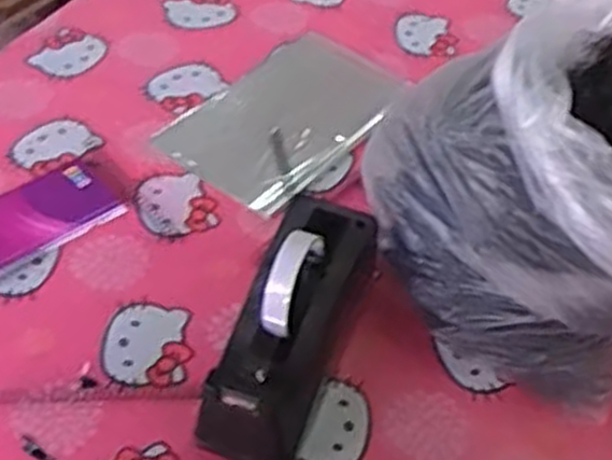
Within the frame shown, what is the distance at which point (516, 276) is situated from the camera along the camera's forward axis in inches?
26.56

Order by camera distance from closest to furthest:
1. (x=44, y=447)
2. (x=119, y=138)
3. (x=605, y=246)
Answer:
1. (x=605, y=246)
2. (x=44, y=447)
3. (x=119, y=138)

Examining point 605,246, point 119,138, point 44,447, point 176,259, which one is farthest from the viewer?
point 119,138

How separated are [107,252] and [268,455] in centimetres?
25.6

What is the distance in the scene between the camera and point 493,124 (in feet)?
2.188

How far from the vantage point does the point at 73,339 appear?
750 millimetres

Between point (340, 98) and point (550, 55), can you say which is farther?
point (340, 98)

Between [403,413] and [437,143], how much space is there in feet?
0.724

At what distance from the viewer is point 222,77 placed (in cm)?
99.0

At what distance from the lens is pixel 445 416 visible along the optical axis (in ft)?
2.310

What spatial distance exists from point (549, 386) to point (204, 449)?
0.285 meters

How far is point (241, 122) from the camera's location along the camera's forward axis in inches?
36.88

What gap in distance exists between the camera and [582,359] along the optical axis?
2.209 ft

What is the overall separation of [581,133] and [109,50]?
23.87 inches

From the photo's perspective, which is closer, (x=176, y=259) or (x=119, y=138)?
(x=176, y=259)

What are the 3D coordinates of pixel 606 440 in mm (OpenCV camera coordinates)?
(242, 170, 684)

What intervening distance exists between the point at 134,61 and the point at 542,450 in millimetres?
626

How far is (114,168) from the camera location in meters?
0.890

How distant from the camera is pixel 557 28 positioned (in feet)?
2.225

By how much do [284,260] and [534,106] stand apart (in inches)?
8.64

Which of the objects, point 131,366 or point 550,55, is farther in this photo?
point 131,366

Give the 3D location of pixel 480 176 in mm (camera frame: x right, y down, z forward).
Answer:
(135, -42, 660)

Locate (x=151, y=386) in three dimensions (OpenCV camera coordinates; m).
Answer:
(-0.125, 0.127, 0.725)
